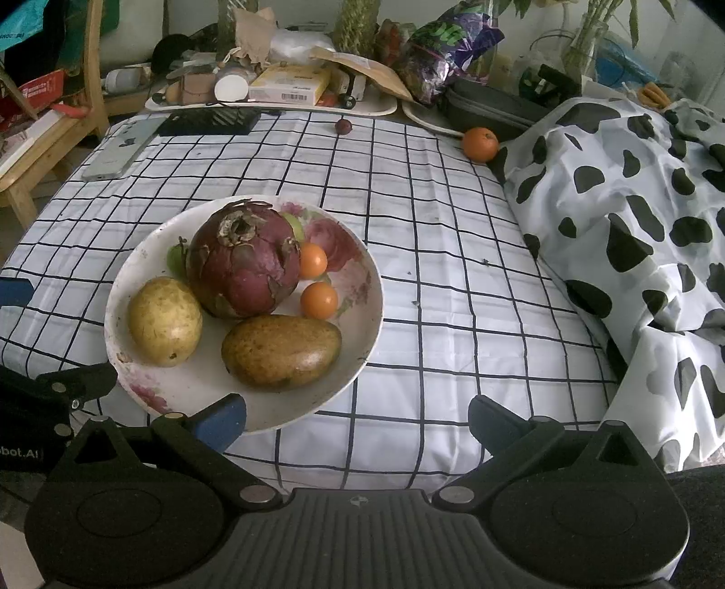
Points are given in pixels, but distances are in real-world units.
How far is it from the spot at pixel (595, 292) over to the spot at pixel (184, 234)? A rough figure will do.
My estimate is 37 cm.
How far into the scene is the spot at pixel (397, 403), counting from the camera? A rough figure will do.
Approximately 22 cm.
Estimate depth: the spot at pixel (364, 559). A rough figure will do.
Depth: 4 cm.
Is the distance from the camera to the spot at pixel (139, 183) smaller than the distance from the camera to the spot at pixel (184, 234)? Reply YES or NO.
NO
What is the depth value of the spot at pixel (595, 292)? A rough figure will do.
Somewhere near 26 cm.
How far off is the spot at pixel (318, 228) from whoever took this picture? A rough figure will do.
The depth is 27 cm.
